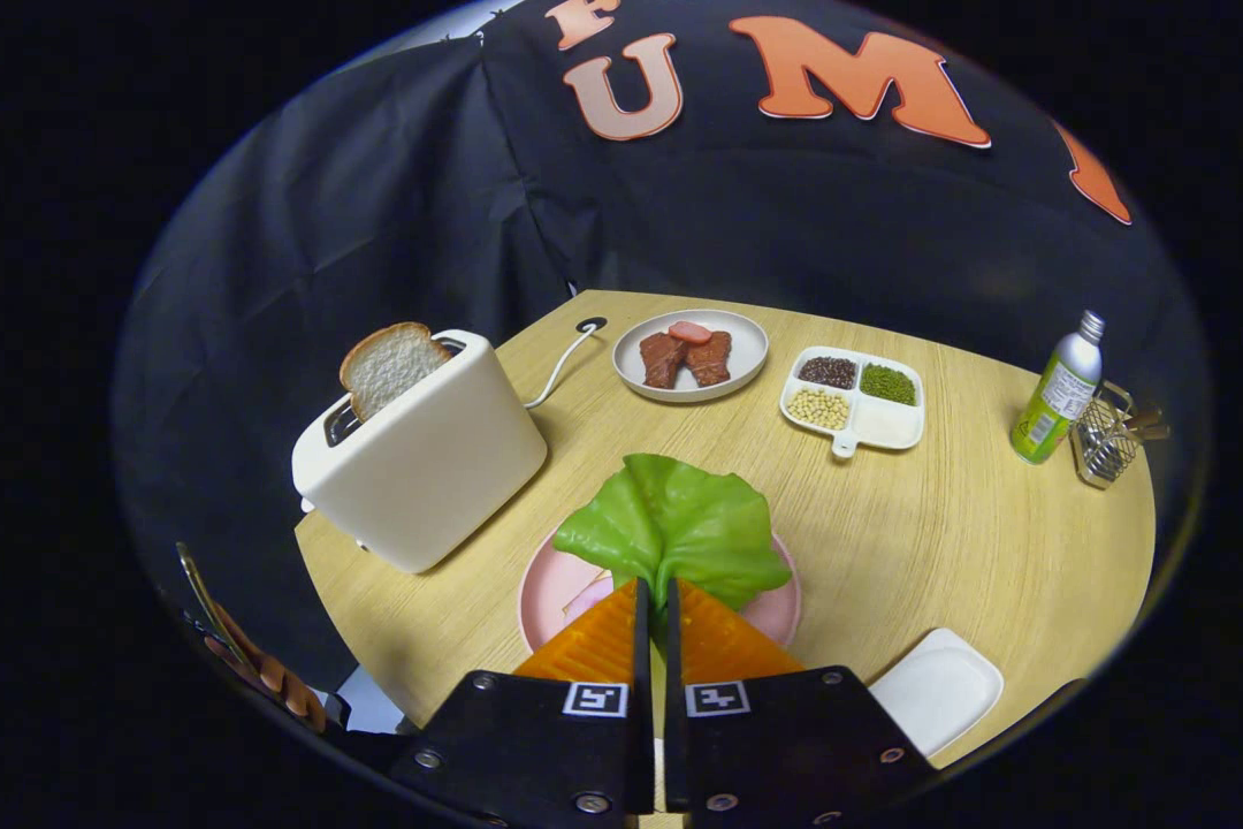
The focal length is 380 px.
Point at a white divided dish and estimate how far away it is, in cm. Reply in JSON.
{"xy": [886, 424], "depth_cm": 34.4}
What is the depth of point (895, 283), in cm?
50.5
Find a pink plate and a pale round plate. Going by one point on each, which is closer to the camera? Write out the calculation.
Pink plate: pixel (559, 573), depth ~ 28.4 cm
Pale round plate: pixel (748, 337), depth ~ 51.0 cm
Comparison: 28.4 < 51.0
Answer: pink plate
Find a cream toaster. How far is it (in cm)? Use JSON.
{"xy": [405, 476], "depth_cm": 25.6}
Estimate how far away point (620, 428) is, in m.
0.435
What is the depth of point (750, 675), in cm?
7.5
